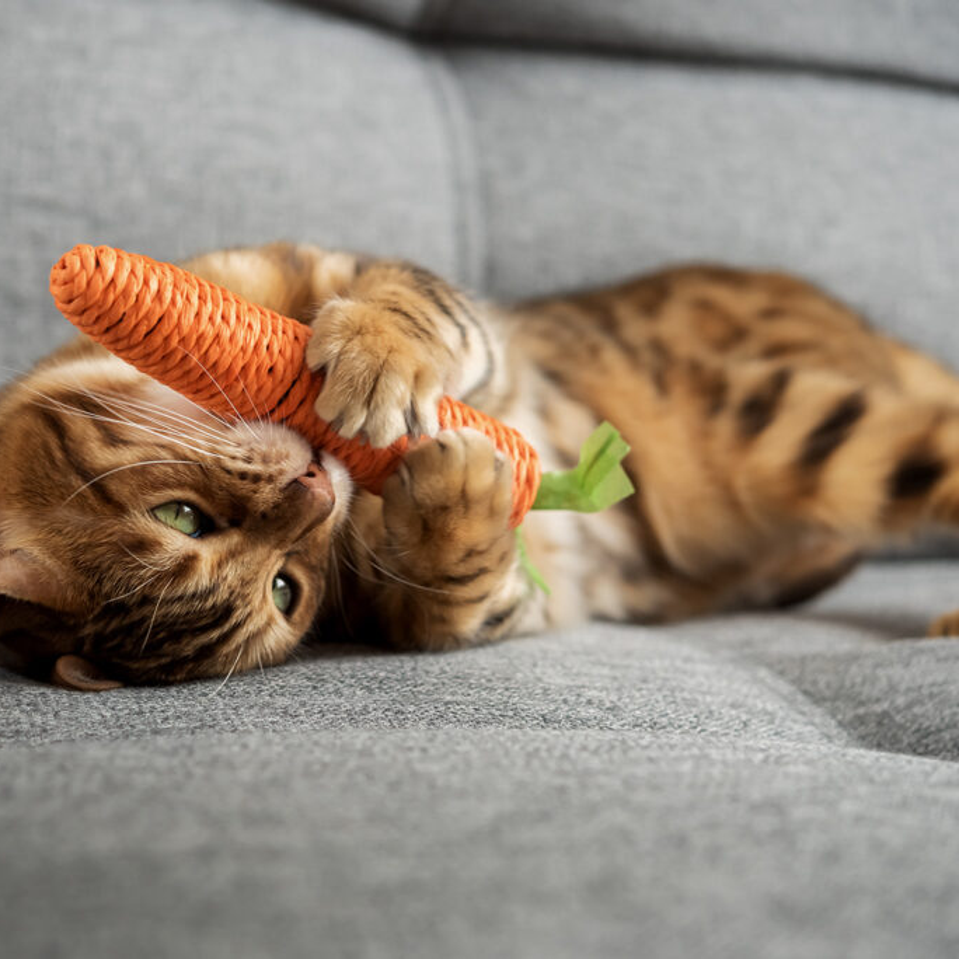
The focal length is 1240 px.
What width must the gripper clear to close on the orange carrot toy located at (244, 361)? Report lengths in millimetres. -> About 33mm, judging by the image.
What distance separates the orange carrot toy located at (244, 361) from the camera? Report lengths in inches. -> About 14.2in from the camera.
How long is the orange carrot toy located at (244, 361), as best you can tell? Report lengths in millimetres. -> It comes to about 170mm.
